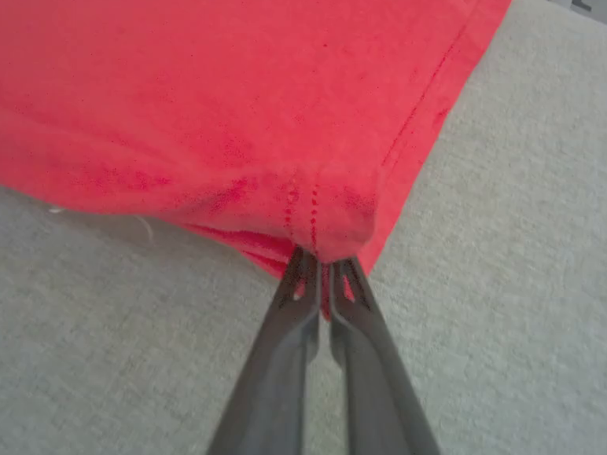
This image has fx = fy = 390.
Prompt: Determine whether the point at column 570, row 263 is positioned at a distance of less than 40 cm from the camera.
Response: Yes

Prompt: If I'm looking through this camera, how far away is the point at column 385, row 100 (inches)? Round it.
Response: 7 in

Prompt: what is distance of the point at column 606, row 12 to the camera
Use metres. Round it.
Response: 0.77 m

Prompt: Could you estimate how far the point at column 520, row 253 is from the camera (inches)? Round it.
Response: 7 in

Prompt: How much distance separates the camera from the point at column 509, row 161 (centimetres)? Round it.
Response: 19 cm

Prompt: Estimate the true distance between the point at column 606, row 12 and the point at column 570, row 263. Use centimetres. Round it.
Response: 93 cm

